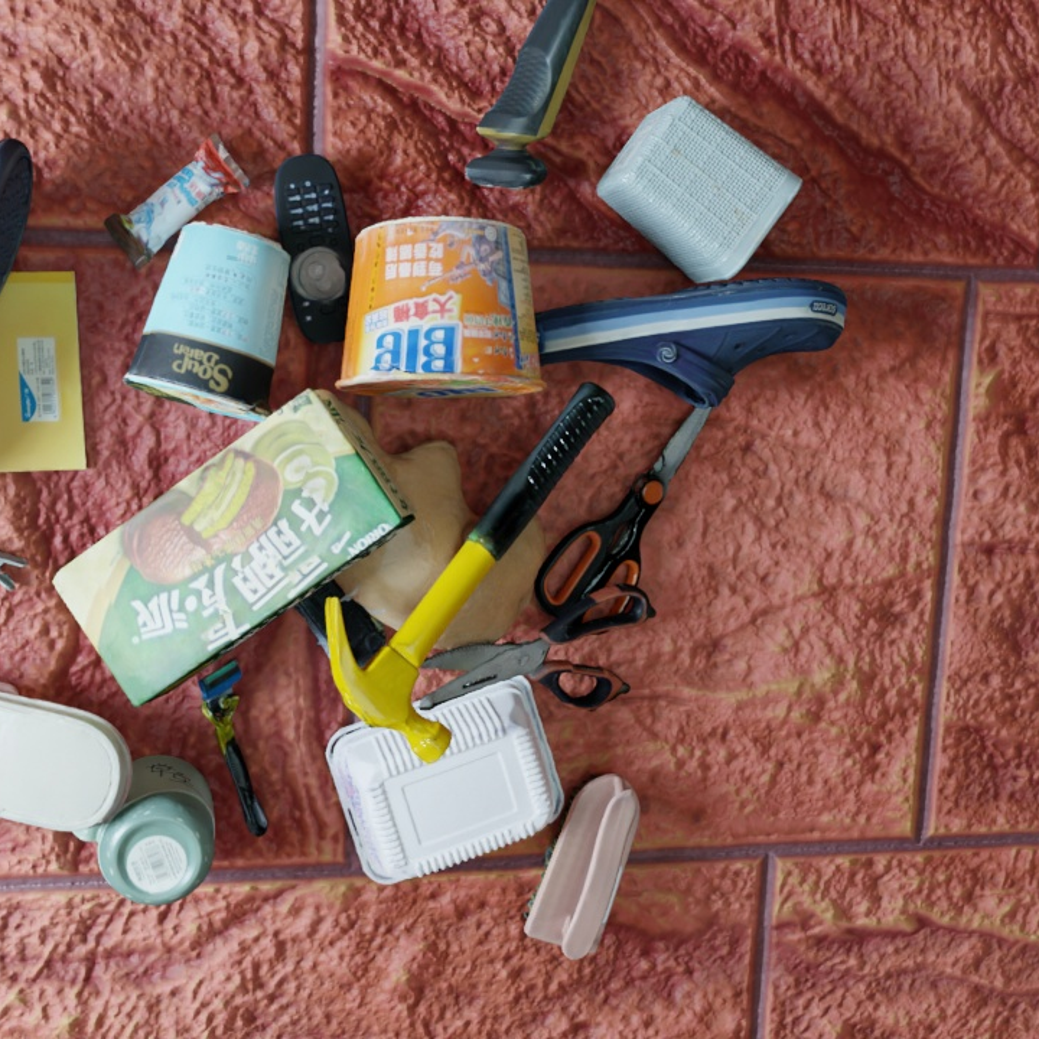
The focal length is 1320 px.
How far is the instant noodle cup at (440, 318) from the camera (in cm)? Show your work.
Endpoints: (347, 310), (534, 310)
Real size ≈ 13.3 cm
Size in pixels = 534 - 347 = 187 px
Distance from the camera = focal length * real size / size in pixels = 1320 * 13.3 / 187 = 93.9 cm
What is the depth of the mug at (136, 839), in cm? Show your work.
Endpoints: (201, 774), (109, 885)
Real size ≈ 10.6 cm
Size in pixels = sqrt((201 - 109)^2 + (885 - 774)^2) = 144 px
Distance from the camera = focal length * real size / size in pixels = 1320 * 10.6 / 144 = 97.2 cm
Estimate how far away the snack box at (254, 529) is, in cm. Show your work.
Endpoints: (92, 646), (376, 442)
Real size ≈ 24.8 cm
Size in pixels = sqrt((376 - 92)^2 + (646 - 442)^2) = 350 px
Distance from the camera = focal length * real size / size in pixels = 1320 * 24.8 / 350 = 93.5 cm
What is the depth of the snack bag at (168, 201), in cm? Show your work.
Endpoints: (118, 245), (232, 158)
Real size ≈ 10.3 cm
Size in pixels = sqrt((232 - 118)^2 + (245 - 158)^2) = 143 px
Distance from the camera = focal length * real size / size in pixels = 1320 * 10.3 / 143 = 95.1 cm
